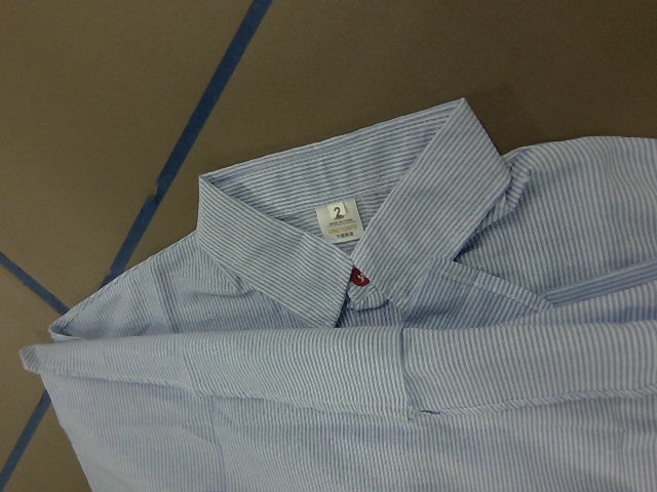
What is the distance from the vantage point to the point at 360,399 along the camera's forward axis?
11.29 inches

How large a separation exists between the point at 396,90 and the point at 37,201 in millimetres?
266

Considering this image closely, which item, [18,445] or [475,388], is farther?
[18,445]

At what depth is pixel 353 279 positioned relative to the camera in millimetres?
283

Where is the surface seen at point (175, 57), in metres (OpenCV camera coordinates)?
(-0.095, -0.114, 0.290)

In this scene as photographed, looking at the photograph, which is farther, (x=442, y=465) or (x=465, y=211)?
(x=442, y=465)

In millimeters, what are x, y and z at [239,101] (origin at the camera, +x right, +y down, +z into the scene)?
(-54, -86, 285)

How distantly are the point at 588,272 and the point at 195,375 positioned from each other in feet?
0.832

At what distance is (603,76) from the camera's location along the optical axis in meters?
0.229

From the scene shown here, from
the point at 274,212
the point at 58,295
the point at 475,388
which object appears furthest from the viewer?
the point at 58,295

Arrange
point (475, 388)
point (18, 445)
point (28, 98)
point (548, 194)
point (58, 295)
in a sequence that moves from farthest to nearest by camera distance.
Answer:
point (18, 445) > point (58, 295) > point (28, 98) > point (475, 388) > point (548, 194)

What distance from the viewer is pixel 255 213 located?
0.965 feet

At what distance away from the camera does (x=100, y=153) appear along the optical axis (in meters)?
0.318

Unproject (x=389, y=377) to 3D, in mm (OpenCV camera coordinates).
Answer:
(35, 78, 277)

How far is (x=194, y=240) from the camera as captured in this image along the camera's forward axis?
12.20 inches

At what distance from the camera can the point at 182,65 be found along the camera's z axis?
290mm

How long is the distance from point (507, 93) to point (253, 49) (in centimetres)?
14.4

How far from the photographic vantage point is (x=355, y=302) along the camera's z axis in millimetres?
286

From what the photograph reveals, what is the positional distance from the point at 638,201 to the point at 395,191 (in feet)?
0.397

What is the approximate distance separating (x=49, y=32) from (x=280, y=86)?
0.546ft

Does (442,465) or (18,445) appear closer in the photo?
(442,465)

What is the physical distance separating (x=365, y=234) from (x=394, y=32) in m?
0.110

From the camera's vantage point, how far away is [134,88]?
0.991 feet
